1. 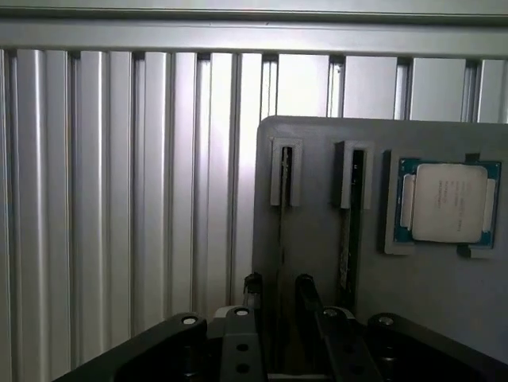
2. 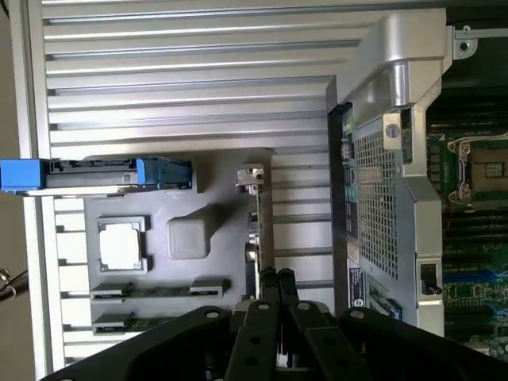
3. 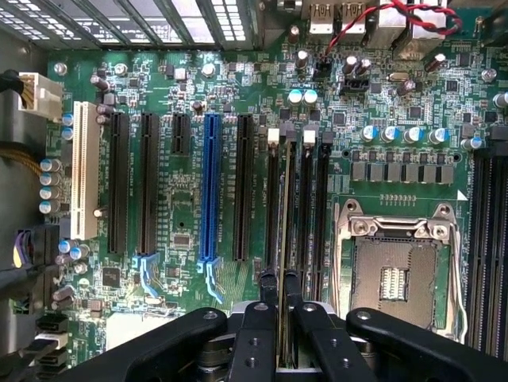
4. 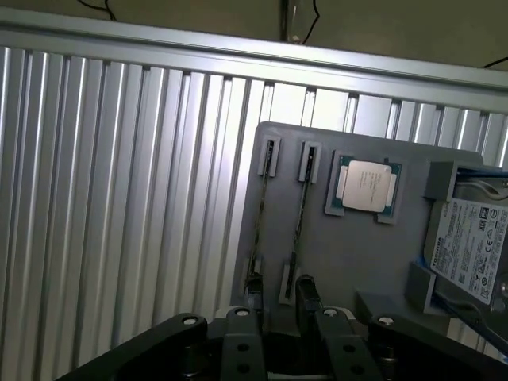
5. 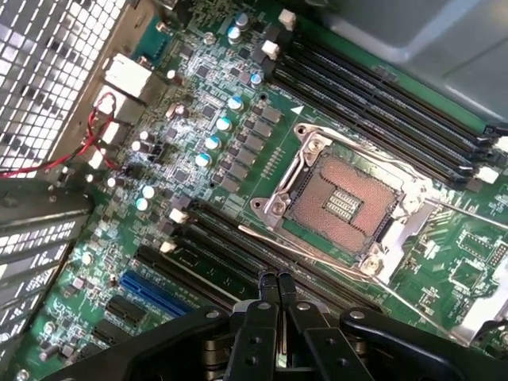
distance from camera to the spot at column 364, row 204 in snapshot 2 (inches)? 11.2 in.
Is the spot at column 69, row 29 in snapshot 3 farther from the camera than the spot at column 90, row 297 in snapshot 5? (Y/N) N.
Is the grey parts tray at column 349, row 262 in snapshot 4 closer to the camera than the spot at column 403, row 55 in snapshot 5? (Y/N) N.
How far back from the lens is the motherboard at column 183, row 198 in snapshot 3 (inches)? 8.0 in.
